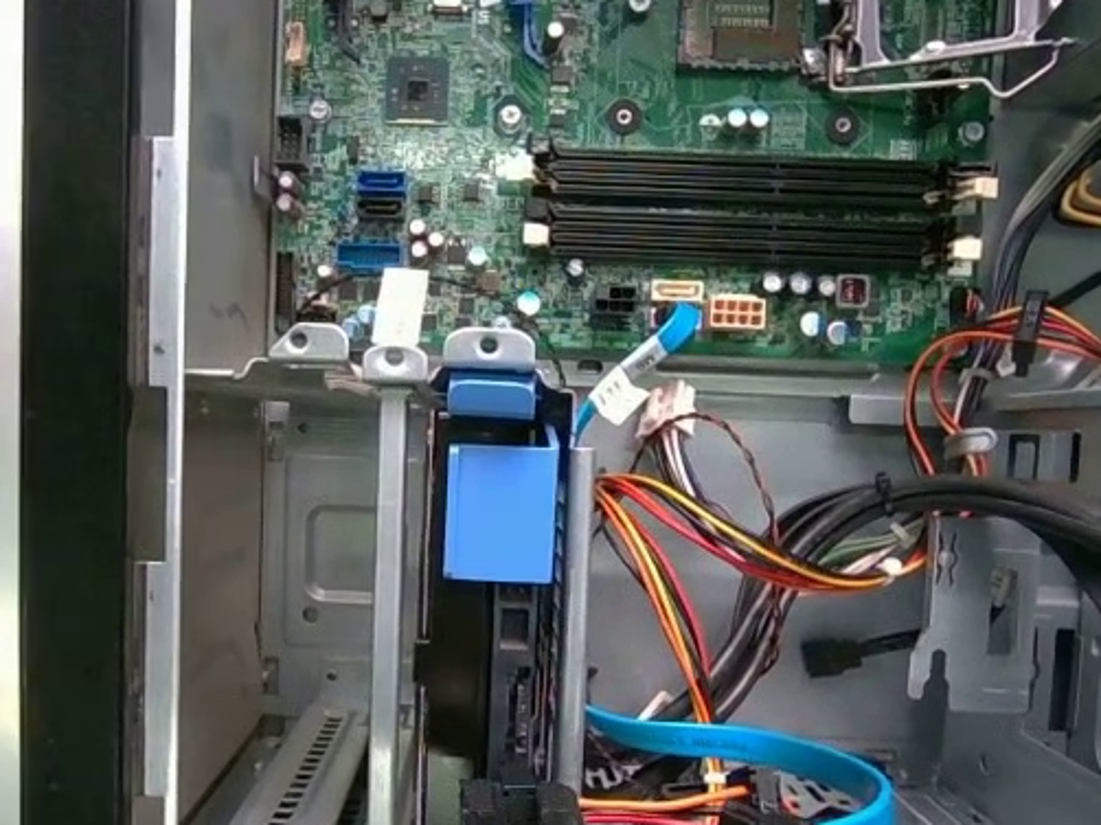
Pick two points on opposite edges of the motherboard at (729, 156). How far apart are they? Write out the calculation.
True size ~ 24.4 cm
Edges: (275, 156), (985, 156)
Apparent size = 985 - 275 = 710 px
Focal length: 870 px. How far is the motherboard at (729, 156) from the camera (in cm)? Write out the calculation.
Depth = focal length * true size / apparent size = 870 * 24.4 / 710 = 29.9 cm
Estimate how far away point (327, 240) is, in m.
0.303
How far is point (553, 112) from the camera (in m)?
0.298
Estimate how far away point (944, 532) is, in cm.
26.2
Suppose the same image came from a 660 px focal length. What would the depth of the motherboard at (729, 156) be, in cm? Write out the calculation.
Depth = focal length * true size / apparent size = 660 * 24.4 / 710 = 22.7 cm
